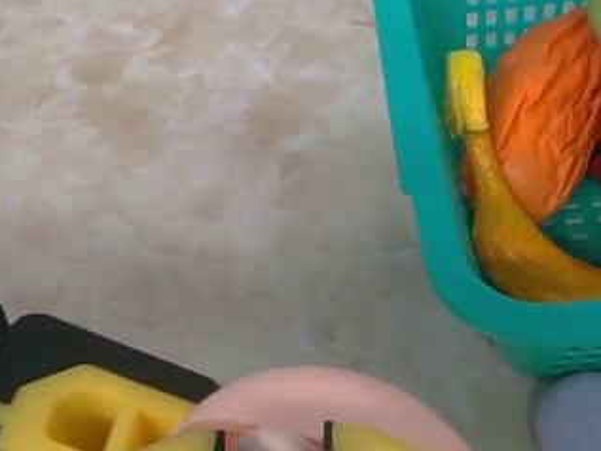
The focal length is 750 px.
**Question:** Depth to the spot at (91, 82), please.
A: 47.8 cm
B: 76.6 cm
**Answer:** A

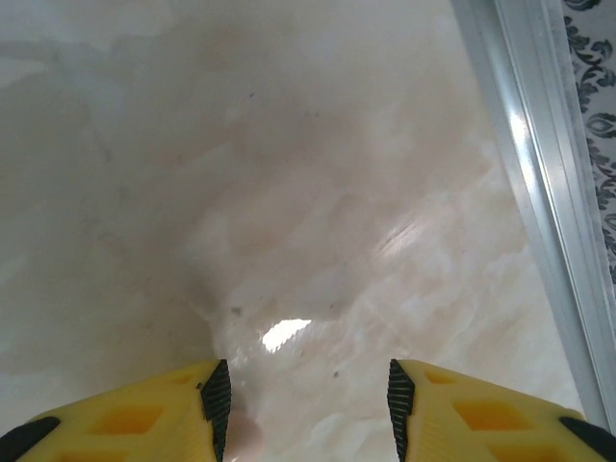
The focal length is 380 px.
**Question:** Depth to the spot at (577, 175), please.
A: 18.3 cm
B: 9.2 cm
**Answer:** A

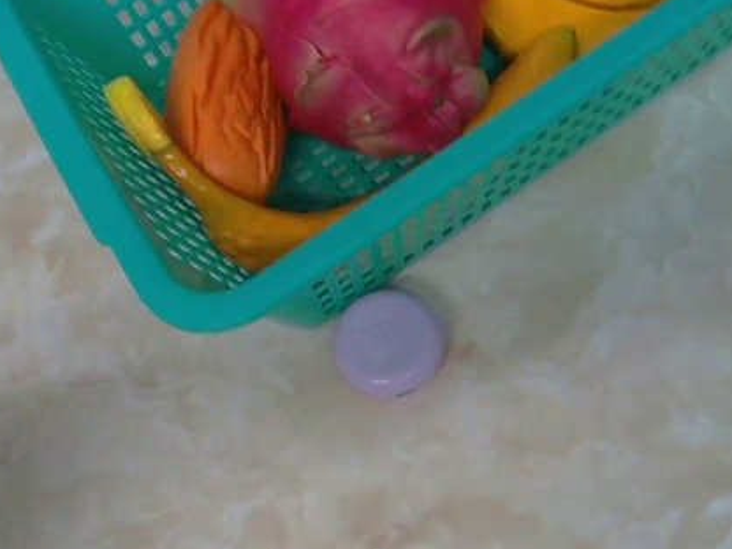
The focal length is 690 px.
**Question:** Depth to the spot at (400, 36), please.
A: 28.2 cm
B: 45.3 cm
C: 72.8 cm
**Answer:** A

